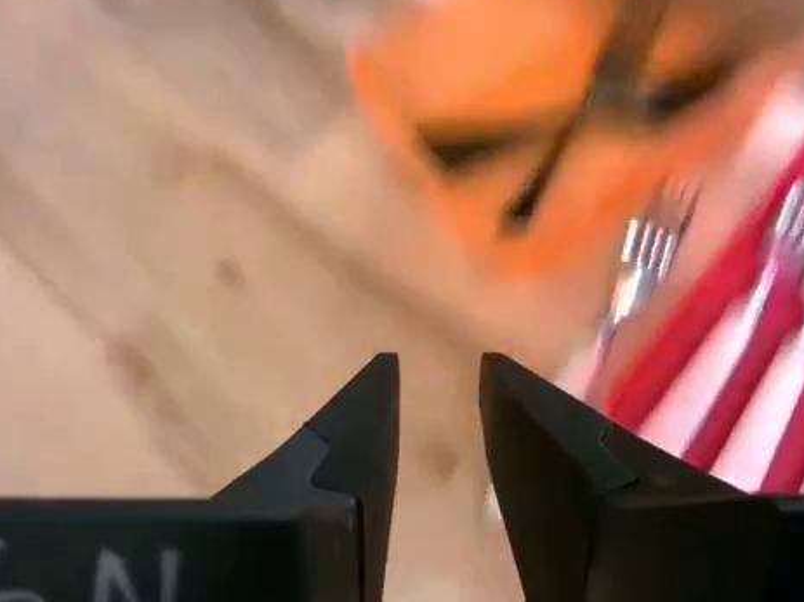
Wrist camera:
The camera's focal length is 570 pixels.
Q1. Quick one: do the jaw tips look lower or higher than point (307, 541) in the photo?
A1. In the photo, the jaw tips appear higher than point (307, 541).

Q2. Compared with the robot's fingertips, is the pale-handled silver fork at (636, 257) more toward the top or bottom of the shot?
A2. The pale-handled silver fork at (636, 257) is closer to the top edge than the robot's fingertips.

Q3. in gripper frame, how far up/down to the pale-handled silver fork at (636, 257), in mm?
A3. The up/down offset of the pale-handled silver fork at (636, 257) from the tool axis, in the gripper frame, is 27 mm down.

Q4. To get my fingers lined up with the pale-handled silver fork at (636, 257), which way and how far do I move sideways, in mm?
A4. For the pale-handled silver fork at (636, 257): 102 mm to the right.

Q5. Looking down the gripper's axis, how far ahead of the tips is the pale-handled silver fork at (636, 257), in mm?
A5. That'd be 160 mm.

